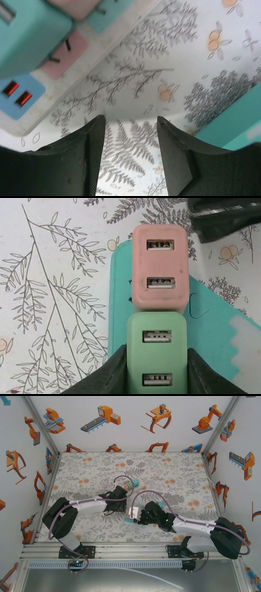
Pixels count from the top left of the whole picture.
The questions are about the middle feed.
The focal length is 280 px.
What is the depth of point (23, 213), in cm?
18.5
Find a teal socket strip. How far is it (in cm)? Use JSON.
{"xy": [245, 354], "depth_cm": 17.0}
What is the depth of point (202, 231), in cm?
18.0
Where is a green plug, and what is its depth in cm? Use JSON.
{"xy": [157, 334], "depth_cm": 12.3}
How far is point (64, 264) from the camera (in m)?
0.19
